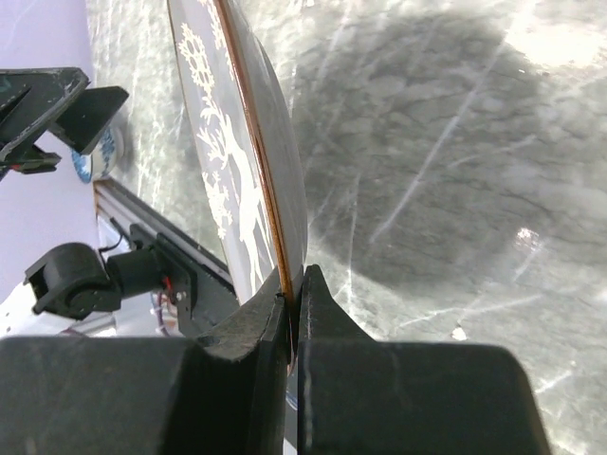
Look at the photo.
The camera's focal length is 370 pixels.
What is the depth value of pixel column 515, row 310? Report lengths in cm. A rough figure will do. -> approx. 20 cm
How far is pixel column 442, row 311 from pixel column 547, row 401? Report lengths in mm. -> approx. 70 mm
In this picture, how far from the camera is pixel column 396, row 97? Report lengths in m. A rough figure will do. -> approx. 0.23 m
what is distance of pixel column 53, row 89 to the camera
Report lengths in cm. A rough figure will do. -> approx. 26 cm
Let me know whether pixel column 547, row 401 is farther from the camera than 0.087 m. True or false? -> true
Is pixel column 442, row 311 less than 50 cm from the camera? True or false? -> true
